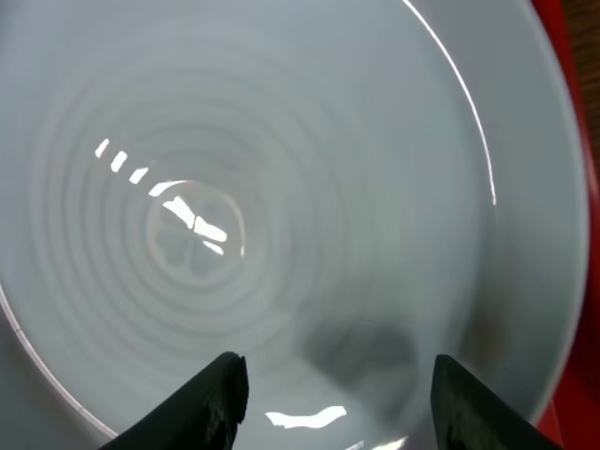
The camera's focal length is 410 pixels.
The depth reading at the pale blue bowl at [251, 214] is 114 millimetres.
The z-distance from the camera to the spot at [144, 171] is 122 millimetres.
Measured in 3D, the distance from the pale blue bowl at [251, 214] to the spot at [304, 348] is 41 millimetres.
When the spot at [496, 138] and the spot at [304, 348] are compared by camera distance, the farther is the spot at [304, 348].
